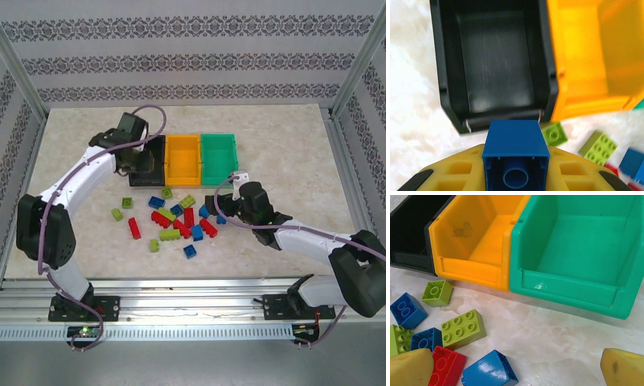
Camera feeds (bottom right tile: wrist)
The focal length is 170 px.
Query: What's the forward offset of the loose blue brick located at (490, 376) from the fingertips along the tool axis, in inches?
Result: About 1.5 inches.
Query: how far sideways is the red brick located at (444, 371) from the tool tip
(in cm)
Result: Left: 7.6 centimetres.
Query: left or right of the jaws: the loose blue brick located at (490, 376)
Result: Left.
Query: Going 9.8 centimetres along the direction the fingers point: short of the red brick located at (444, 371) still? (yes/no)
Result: No.
